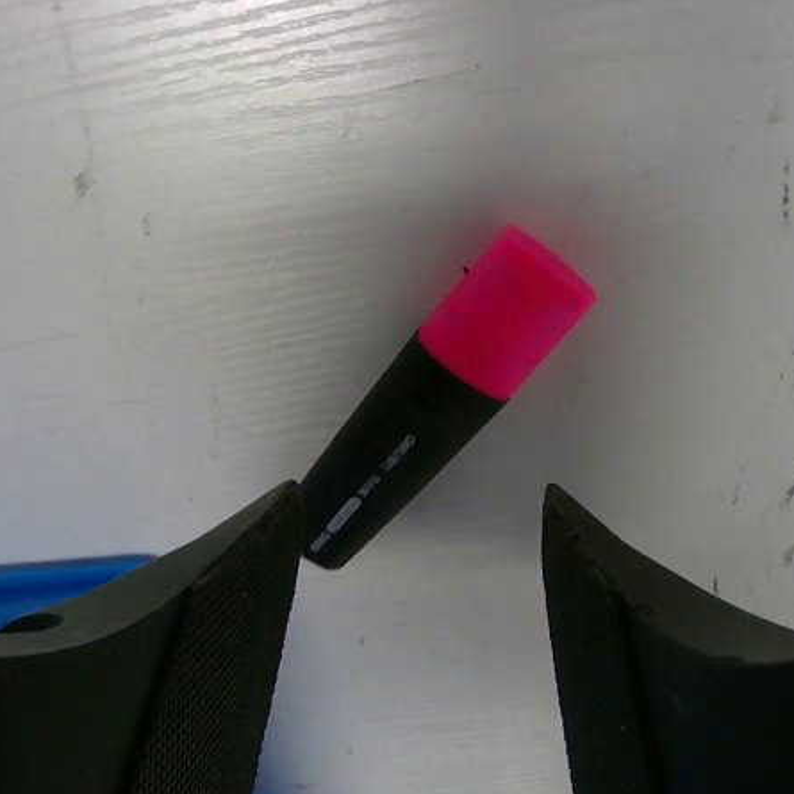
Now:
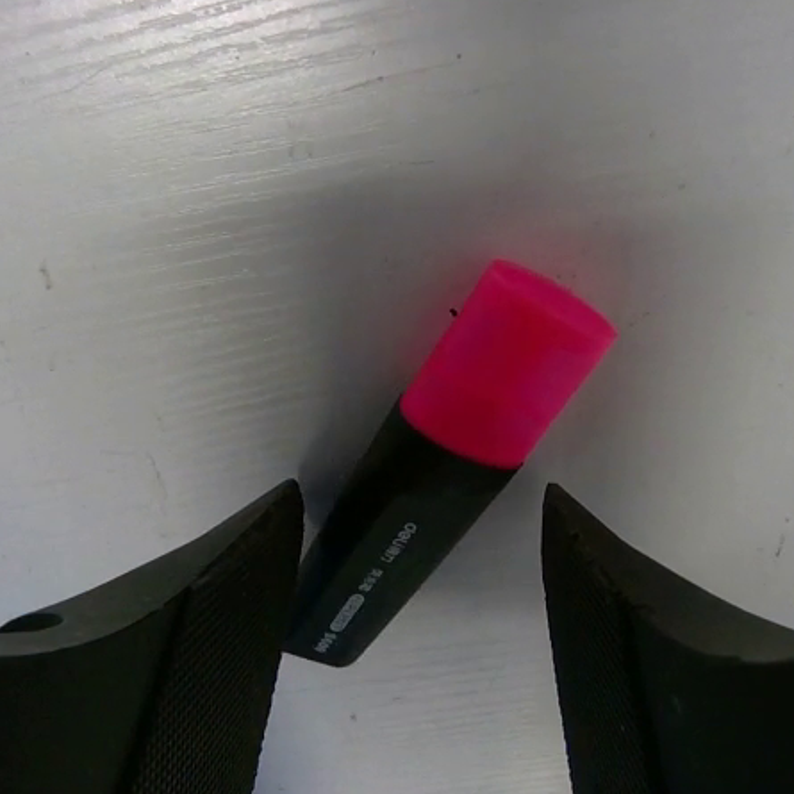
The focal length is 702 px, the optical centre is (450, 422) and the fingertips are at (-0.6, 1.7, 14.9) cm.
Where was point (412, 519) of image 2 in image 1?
[413, 432]
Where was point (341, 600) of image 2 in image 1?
[340, 502]
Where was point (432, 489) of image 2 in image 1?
[439, 411]
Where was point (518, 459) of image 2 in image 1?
[510, 392]
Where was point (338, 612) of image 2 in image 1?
[335, 514]
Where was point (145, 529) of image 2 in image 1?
[201, 447]
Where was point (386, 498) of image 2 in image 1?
[395, 410]
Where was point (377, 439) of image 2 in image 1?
[396, 361]
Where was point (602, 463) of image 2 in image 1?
[583, 411]
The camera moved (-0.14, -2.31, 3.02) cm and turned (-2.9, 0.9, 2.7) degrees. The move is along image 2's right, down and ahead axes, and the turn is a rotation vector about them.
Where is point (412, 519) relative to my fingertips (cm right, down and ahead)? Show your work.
Match in image 1: (413, 432)
Lens distortion: small
With the camera's turn undone = (413, 432) rotated by (2.9, -0.9, -2.7) degrees = (402, 398)
Shift in y = 398 − 519 = -121 px
Pixels from centre = 398 − 422 = -24 px
Depth = (focal length × move down − pixels from centre × move ahead) ÷ shift = (702 × (-2.31) − (-24) × 3.02) ÷ (-121) = (-1621.62 − (-72.48)) ÷ (-121) = -1549.14 ÷ (-121) = 12.8 cm
Right of the camera = (x − centre x) × depth ÷ focal length = (412 − 450) × 12.8 ÷ 702 = -0.7 cm
Down from the camera = (y − centre y) × depth ÷ focal length = (519 − 422) × 12.8 ÷ 702 = 1.8 cm
From the fingertips = (right, down, depth) − fingertips = (-0.7, 1.8, 12.8) − (-0.6, 1.7, 14.9) = (-0.1, 0.1, -2.1) cm
Between the fingers? maybe
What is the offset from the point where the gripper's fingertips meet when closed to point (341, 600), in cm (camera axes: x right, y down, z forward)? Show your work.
Match in image 1: (340, 502)
Lens distortion: small
With the camera's turn undone = (340, 502) rotated by (2.9, -0.9, -2.7) degrees = (332, 472)
Shift in y = 472 − 600 = -128 px
Pixels from centre = 472 − 422 = 50 px
Depth = (focal length × move down − pixels from centre × move ahead) ÷ shift = (702 × (-2.31) − 50 × 3.02) ÷ (-128) = (-1621.62 − 151) ÷ (-128) = -1772.62 ÷ (-128) = 13.8 cm
Right of the camera = (x − centre x) × depth ÷ focal length = (341 − 450) × 13.8 ÷ 702 = -2.1 cm
Down from the camera = (y − centre y) × depth ÷ focal length = (600 − 422) × 13.8 ÷ 702 = 3.5 cm
From the fingertips = (right, down, depth) − fingertips = (-2.1, 3.5, 13.8) − (-0.6, 1.7, 14.9) = (-1.5, 1.8, -1.1) cm
Between the fingers? yes
